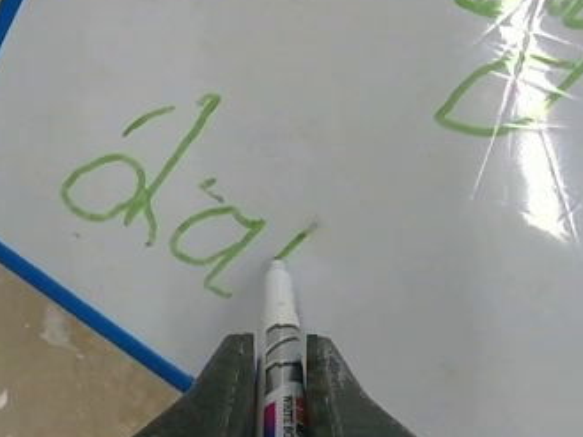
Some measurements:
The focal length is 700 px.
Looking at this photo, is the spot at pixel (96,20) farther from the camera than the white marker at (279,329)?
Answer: yes
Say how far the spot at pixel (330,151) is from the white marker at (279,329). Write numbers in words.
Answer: two inches
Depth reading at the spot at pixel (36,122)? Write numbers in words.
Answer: eight inches
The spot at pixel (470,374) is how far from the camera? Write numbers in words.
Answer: seven inches
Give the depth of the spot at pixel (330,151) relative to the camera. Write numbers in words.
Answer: seven inches
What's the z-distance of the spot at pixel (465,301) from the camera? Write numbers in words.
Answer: seven inches
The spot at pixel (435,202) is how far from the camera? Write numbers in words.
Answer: seven inches
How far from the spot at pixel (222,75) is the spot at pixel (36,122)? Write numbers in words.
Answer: two inches
